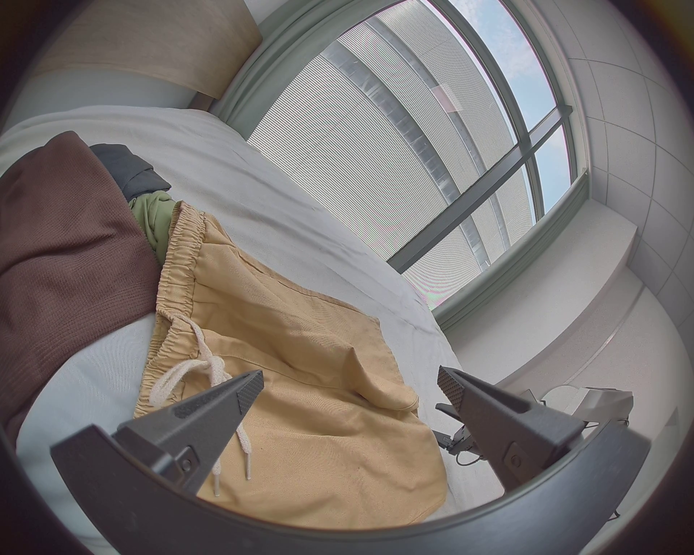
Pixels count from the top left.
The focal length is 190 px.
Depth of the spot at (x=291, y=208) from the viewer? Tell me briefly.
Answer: The spot at (x=291, y=208) lies at roughly 22.4 in from the camera.
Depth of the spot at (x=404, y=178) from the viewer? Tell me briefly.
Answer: The spot at (x=404, y=178) lies at roughly 43.5 in from the camera.
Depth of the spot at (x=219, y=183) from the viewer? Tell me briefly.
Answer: The spot at (x=219, y=183) lies at roughly 13.3 in from the camera.
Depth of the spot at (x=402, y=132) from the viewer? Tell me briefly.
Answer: The spot at (x=402, y=132) lies at roughly 36.0 in from the camera.
